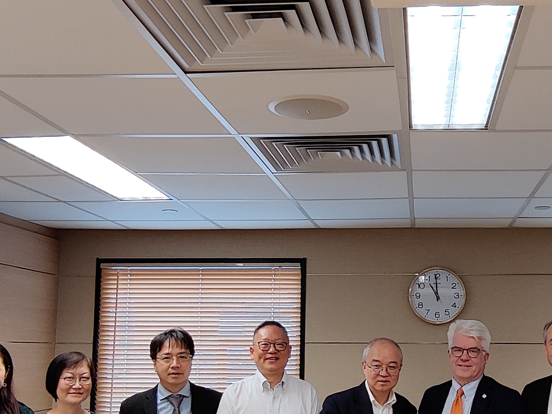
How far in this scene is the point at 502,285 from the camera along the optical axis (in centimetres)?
573

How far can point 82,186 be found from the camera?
4.59 meters

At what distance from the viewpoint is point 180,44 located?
2.46 m

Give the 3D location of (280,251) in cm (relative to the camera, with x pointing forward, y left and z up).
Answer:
(614, -5, -37)

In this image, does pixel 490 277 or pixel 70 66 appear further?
pixel 490 277

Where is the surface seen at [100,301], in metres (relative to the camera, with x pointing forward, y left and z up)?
(6.36, 1.41, -0.78)

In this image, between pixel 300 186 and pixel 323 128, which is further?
pixel 300 186

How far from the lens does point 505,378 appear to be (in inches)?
220

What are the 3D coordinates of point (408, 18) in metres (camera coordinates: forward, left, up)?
(2.24, -0.40, 0.56)

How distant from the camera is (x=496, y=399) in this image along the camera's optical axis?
3.45 m

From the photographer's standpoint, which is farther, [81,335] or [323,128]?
[81,335]

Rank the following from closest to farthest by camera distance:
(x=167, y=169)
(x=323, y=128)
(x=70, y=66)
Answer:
(x=70, y=66), (x=323, y=128), (x=167, y=169)

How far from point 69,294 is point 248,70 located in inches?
166

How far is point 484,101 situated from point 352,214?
8.13 feet

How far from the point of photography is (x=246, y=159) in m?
3.86

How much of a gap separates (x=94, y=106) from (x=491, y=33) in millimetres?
1596

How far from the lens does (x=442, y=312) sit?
5.75m

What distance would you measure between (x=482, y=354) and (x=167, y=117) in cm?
185

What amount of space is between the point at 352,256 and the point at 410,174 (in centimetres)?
204

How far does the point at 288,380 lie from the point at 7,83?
1880 millimetres

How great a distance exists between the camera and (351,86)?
9.08 feet

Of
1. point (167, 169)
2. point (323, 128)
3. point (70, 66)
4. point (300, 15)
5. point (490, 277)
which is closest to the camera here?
point (300, 15)

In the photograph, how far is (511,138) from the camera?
3282mm
